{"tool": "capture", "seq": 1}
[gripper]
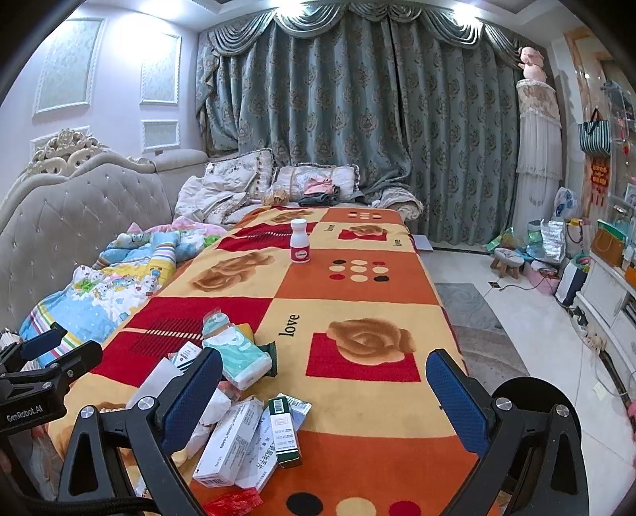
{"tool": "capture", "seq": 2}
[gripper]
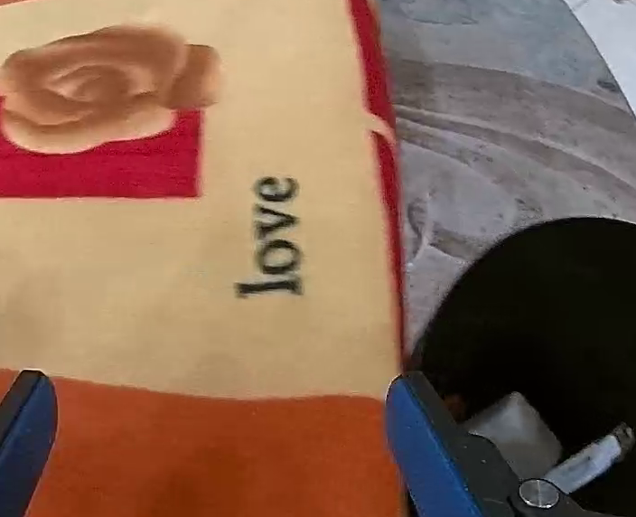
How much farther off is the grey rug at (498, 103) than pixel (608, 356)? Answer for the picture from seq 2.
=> 680 mm.
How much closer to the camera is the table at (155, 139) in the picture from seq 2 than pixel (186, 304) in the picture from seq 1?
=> 222 mm.
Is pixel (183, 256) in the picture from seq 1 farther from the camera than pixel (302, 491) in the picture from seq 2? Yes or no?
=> Yes.
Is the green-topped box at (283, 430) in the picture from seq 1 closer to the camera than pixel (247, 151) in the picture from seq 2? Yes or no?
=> Yes.
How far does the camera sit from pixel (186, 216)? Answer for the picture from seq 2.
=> 224 mm.
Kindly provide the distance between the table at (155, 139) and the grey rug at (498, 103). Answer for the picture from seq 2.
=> 873 mm.
